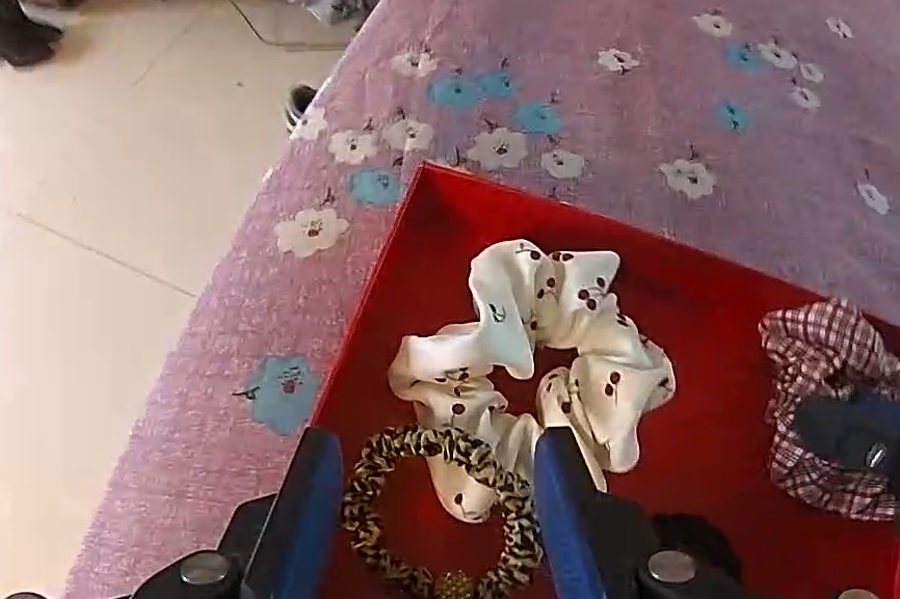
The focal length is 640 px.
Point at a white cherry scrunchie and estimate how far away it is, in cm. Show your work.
Position in the image: (534, 301)
Edge pixels: (494, 450), (598, 251)
Size in pixels = √((598 − 494)² + (450 − 251)²) = 225 px
Real size ≈ 7.1 cm
Distance from the camera = focal length × real size ÷ size in pixels = 640 × 7.1 ÷ 225 = 20.2 cm
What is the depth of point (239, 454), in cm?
19.4
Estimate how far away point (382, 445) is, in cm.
18.4
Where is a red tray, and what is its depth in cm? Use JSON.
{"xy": [695, 301], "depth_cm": 23.1}
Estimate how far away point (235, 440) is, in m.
0.197
